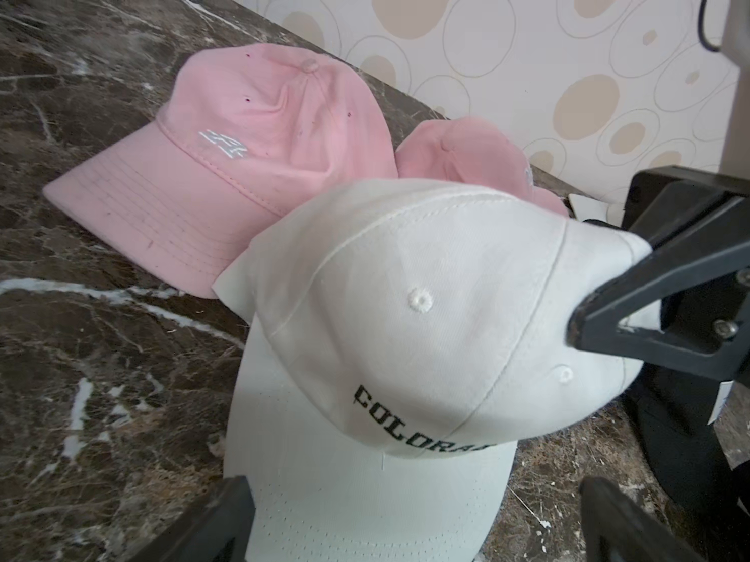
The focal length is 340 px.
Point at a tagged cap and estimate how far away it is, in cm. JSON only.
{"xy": [267, 129], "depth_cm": 26.5}
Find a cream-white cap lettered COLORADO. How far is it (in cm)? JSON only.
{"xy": [408, 292], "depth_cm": 11.1}
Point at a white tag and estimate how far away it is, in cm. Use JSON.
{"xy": [717, 408], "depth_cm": 37.6}
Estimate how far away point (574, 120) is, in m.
0.593
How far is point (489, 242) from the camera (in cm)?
11.1
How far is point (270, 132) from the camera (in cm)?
26.5
